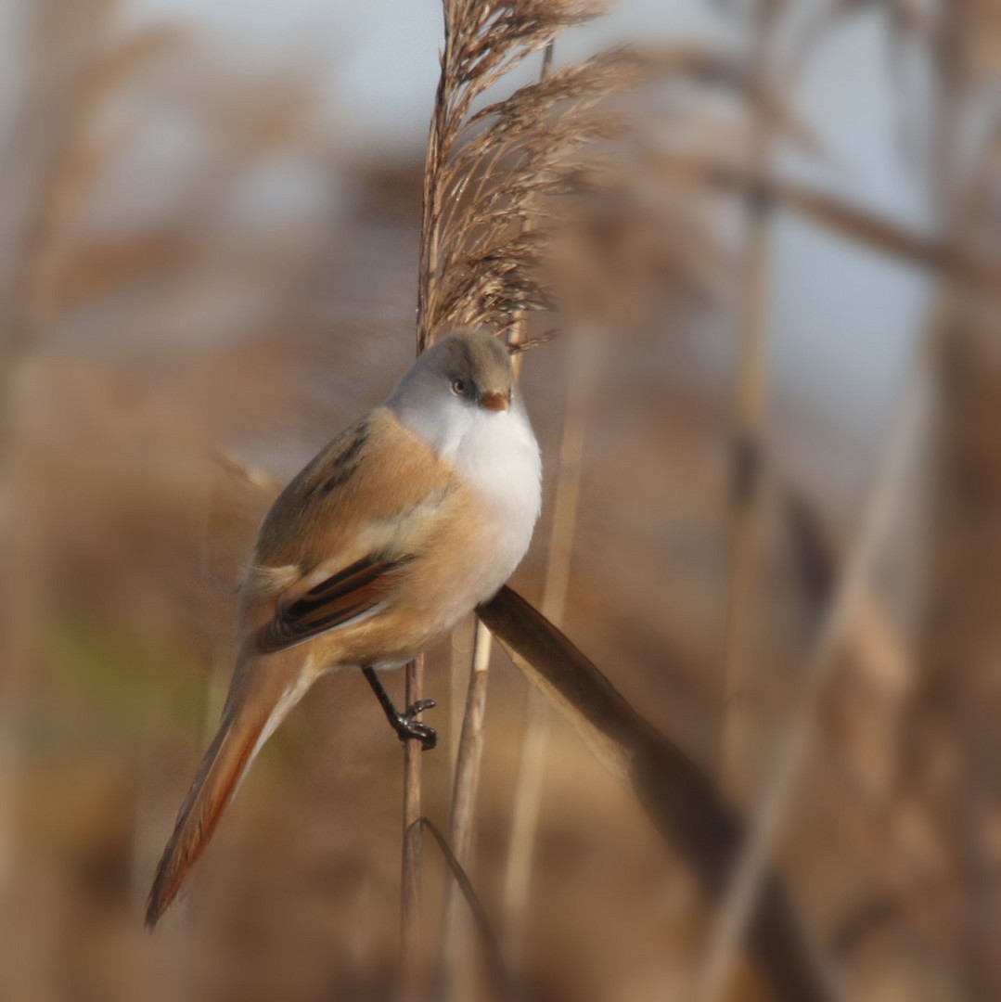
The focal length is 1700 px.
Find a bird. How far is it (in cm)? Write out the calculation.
Location: (370, 563)
Edges: (146, 919), (510, 359)
Size in the image = √((510 - 146)² + (919 - 359)²) = 668 px
Real size ≈ 13.3 cm
Depth = focal length · real size / size in the image = 1700 · 13.3 / 668 = 33.8 cm
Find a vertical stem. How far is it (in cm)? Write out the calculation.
Location: (554, 611)
Edges: (514, 957), (584, 330)
Size in the image = √((584 - 514)² + (957 - 330)²) = 631 px
Real size ≈ 12.7 cm
Depth = focal length · real size / size in the image = 1700 · 12.7 / 631 = 34.2 cm
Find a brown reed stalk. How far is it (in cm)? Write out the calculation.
Location: (476, 719)
Edges: (448, 986), (546, 46)
Size in the image = √((546 - 448)² + (986 - 46)²) = 945 px
Real size ≈ 17.0 cm
Depth = focal length · real size / size in the image = 1700 · 17.0 / 945 = 30.6 cm
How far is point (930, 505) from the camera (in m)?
0.292
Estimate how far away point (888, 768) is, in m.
0.279
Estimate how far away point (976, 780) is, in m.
0.288
